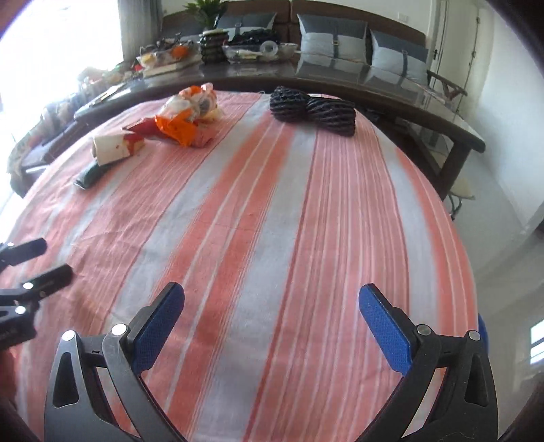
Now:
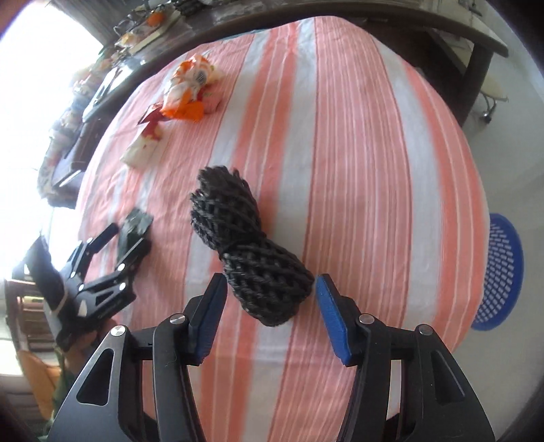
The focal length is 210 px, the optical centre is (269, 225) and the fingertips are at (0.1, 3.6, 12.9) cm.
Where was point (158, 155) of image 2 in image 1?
[128, 170]
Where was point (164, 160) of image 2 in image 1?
[132, 176]
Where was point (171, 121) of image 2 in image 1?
[155, 141]
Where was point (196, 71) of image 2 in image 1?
[202, 98]
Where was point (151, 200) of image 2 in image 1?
[101, 212]
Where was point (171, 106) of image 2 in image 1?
[165, 116]
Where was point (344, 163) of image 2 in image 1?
[336, 224]
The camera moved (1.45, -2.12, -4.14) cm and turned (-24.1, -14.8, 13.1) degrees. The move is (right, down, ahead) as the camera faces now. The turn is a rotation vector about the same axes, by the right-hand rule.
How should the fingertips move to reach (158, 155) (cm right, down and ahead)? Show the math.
Match in image 1: (128, 170)
Lens distortion: too large to triangulate
Depth by eye ≈ 23.6 cm
Right of the camera ≈ -14.5 cm
Down from the camera ≈ -9.0 cm
Offset = (right, down, depth) - fingertips = (-14.5, -9.0, 23.6) - (0.1, 3.6, 12.9) = (-14.6, -12.6, 10.7) cm
If I closed now, would that point be between the fingertips? no
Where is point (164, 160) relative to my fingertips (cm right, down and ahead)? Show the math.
Match in image 1: (132, 176)
Lens distortion: too large to triangulate
Depth by eye ≈ 22.9 cm
Right of the camera ≈ -13.1 cm
Down from the camera ≈ -8.0 cm
Offset = (right, down, depth) - fingertips = (-13.1, -8.0, 22.9) - (0.1, 3.6, 12.9) = (-13.2, -11.6, 10.0) cm
If I closed now, would that point be between the fingertips? no
